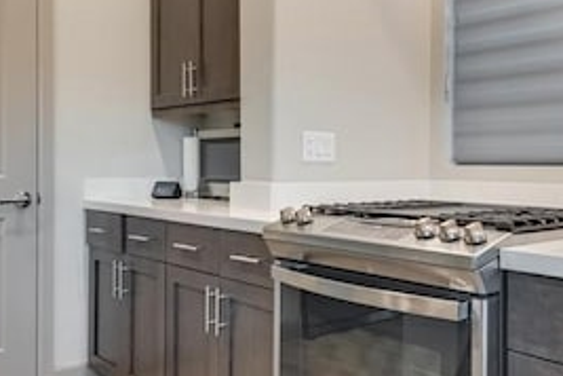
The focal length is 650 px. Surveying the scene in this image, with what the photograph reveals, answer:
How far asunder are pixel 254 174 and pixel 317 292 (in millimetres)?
871

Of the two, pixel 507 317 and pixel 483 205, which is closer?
pixel 507 317

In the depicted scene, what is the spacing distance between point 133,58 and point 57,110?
477mm

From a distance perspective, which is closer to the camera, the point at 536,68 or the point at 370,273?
the point at 370,273

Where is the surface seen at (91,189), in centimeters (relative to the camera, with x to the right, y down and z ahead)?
(-92, 1, 343)

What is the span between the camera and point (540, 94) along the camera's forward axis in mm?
2300

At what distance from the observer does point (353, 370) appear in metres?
1.77

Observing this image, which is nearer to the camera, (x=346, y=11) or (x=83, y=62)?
(x=346, y=11)

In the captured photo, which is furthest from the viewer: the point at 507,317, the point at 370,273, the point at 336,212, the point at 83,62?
the point at 83,62

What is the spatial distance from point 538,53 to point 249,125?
115 centimetres

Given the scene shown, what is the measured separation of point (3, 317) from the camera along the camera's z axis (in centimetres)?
322

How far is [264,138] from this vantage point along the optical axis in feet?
8.27

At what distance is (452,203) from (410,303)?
1043mm

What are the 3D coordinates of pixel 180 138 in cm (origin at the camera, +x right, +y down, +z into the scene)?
(-53, -27, 368)

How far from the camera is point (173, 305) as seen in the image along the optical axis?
8.72 ft

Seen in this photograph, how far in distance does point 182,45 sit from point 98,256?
110 centimetres

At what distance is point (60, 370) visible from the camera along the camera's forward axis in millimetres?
3337

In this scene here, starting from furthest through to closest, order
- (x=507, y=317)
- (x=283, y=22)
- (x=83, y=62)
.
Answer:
1. (x=83, y=62)
2. (x=283, y=22)
3. (x=507, y=317)

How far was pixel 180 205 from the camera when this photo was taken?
2936mm

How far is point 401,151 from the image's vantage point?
8.95ft

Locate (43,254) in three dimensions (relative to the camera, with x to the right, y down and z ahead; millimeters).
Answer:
(-1110, 318, 3307)

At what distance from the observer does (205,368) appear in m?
2.46

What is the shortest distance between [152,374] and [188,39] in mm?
1547
